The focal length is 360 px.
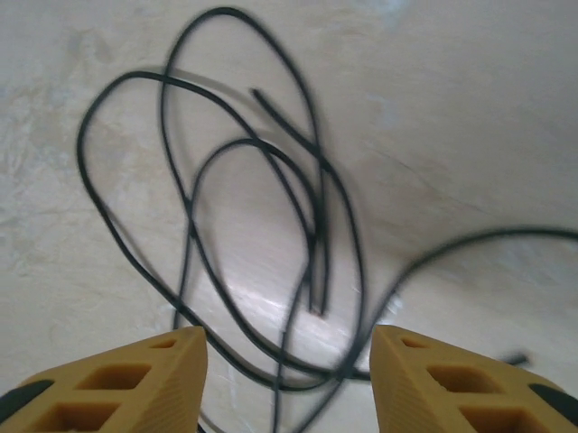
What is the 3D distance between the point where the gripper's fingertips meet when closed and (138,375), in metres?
0.038

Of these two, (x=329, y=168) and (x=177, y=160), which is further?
(x=177, y=160)

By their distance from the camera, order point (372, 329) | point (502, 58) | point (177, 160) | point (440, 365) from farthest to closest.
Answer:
point (177, 160), point (372, 329), point (502, 58), point (440, 365)

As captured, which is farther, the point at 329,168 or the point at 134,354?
the point at 329,168

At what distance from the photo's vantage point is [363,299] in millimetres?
149

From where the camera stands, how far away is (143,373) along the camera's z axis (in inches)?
2.81

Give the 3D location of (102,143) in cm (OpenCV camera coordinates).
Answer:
(-9.7, -3.7, 18.6)

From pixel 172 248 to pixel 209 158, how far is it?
0.163 ft

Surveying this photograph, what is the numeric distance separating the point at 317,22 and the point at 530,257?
124 mm

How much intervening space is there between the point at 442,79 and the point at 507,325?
96mm

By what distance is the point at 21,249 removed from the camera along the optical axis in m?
0.212

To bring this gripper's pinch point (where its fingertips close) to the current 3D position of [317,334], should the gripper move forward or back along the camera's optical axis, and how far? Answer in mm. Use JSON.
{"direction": "forward", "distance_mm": 64}

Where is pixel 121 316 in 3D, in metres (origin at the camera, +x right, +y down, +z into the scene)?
(-0.090, 0.055, 0.192)

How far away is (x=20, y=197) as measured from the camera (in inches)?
8.20

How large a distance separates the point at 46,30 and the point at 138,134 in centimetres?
8.2

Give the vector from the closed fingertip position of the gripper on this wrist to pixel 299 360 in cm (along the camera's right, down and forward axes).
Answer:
(0.5, 3.3, 6.8)

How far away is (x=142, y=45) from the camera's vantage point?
6.81 inches

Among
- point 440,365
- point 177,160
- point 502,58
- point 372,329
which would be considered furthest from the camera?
point 177,160

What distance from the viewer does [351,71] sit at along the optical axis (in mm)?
143

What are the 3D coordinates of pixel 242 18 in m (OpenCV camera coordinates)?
(-0.019, -0.086, 0.155)

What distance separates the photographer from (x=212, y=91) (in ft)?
0.535

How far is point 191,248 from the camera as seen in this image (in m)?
0.175

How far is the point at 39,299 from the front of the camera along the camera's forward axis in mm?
211

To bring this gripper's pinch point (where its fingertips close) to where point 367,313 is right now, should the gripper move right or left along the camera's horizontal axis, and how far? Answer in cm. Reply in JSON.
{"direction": "right", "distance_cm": 3.3}

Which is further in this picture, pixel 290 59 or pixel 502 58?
pixel 290 59

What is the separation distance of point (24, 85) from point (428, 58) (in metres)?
0.212

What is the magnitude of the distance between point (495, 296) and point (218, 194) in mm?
123
